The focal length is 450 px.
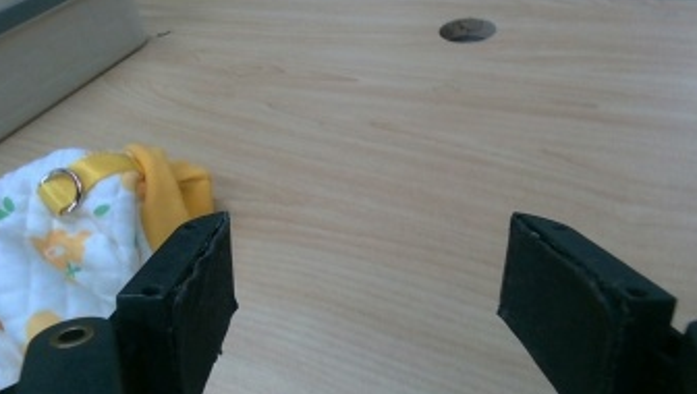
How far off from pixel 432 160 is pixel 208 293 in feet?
0.735

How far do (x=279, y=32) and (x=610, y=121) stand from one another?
0.313m

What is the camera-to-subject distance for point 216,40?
1.531 feet

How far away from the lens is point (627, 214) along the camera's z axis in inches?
9.37

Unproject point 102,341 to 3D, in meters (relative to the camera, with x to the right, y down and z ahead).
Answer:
(-0.034, 0.020, 0.060)

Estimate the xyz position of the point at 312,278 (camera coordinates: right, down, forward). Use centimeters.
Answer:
(-1.9, 4.2, 23.1)

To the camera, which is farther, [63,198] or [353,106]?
[353,106]

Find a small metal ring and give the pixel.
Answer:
[57, 185]

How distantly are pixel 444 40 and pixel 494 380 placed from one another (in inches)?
11.97

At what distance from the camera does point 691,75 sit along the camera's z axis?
31.8 centimetres

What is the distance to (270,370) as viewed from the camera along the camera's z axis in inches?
7.77

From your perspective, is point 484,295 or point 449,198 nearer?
point 484,295

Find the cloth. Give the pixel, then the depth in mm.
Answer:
(23, 245), 182 mm

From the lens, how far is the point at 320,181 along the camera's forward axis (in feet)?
0.939

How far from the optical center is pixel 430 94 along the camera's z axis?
0.343 meters

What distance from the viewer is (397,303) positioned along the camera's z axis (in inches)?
8.46

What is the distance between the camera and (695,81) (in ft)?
1.026

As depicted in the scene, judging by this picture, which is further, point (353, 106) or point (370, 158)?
point (353, 106)
